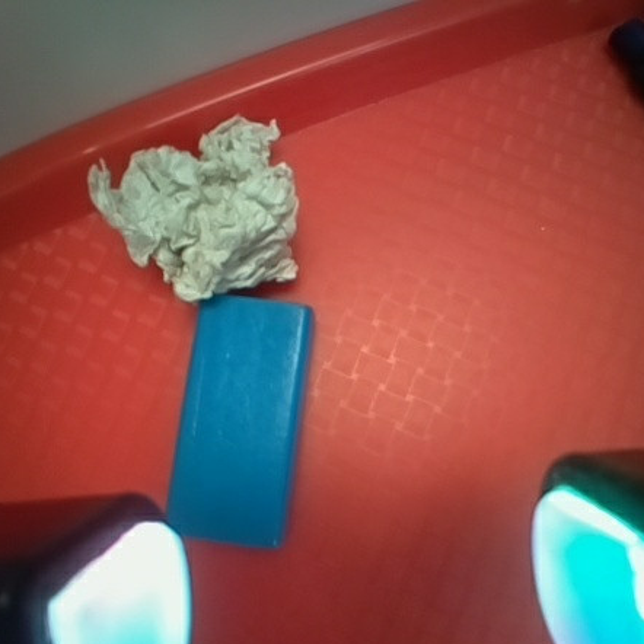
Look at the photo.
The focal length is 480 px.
Could you tell me whether the blue block located at column 242, row 420 would fit into a gap 0.67 in wide? Yes or no?
No.
depth of the red tray located at column 536, row 279
Reply in plain English.
The photo places the red tray located at column 536, row 279 at a depth of 5.5 in.
Give me the range from the camera to the blue block located at column 242, row 420. Reply in plain English.
The depth of the blue block located at column 242, row 420 is 4.7 in.
Give me the depth of the crumpled paper wad located at column 203, row 204. Reply in plain English.
In camera coordinates, the crumpled paper wad located at column 203, row 204 has a depth of 4.5 in.
Give me the direct distance from the red tray located at column 536, row 279 to the crumpled paper wad located at column 203, row 204. Reply in plain English.
The vector from the red tray located at column 536, row 279 to the crumpled paper wad located at column 203, row 204 has a length of 3.7 in.
